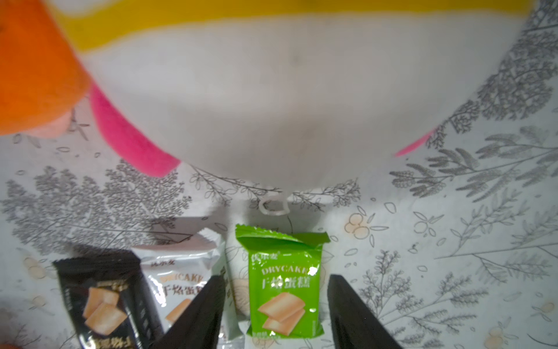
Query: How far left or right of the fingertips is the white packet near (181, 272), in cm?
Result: It comes to 5.6 centimetres to the left.
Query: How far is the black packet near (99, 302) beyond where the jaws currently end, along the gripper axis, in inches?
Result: Around 0.5 inches to go.
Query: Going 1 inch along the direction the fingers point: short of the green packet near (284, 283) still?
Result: Nope
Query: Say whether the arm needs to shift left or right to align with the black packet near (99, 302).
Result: The black packet near (99, 302)? left.
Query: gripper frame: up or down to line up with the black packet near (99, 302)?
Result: Move the gripper down.
